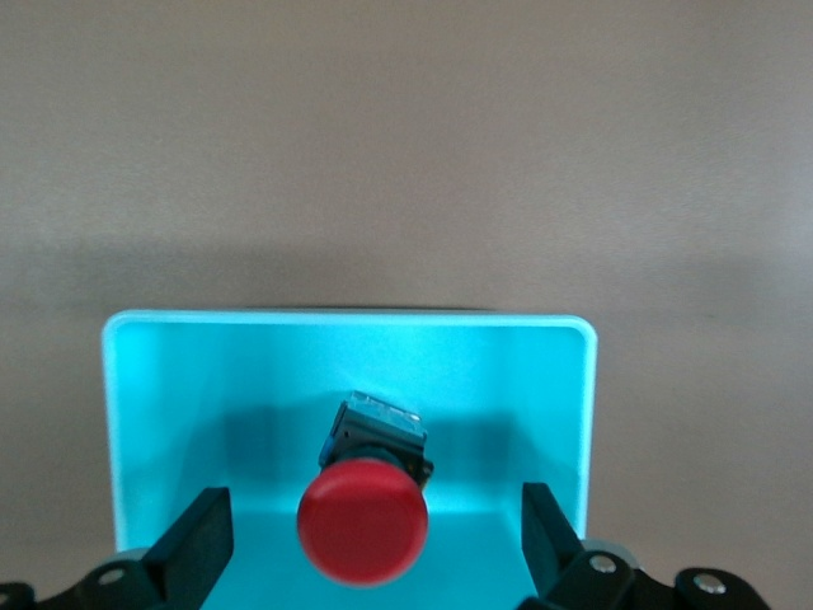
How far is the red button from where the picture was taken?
139 mm
